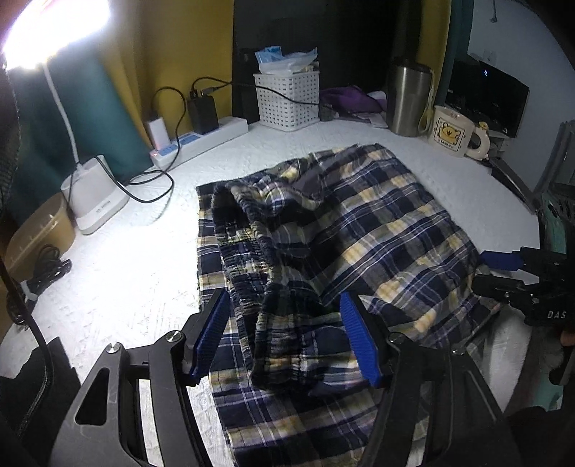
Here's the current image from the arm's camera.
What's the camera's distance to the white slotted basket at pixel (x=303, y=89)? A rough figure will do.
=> 328 millimeters
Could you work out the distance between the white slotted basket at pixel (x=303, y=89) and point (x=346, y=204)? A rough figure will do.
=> 273 millimeters
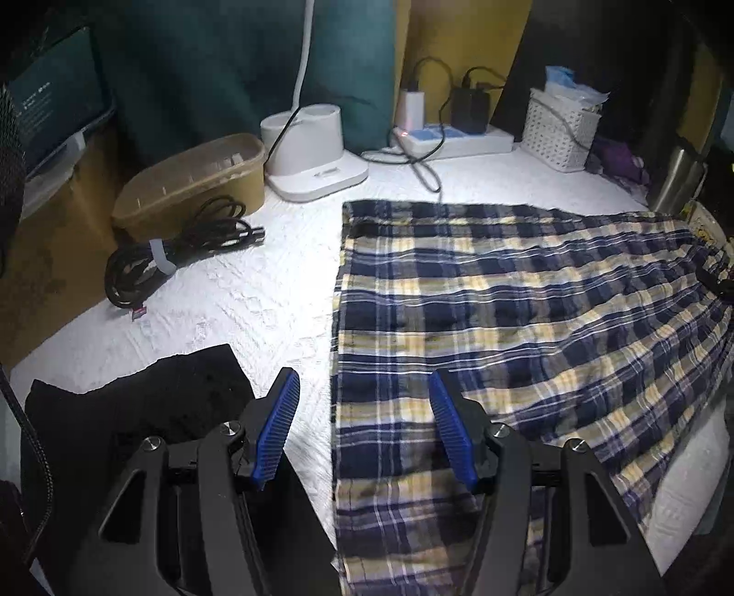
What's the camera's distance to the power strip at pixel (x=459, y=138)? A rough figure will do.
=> 307 millimeters
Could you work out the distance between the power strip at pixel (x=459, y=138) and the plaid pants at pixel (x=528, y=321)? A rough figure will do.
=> 270 millimeters
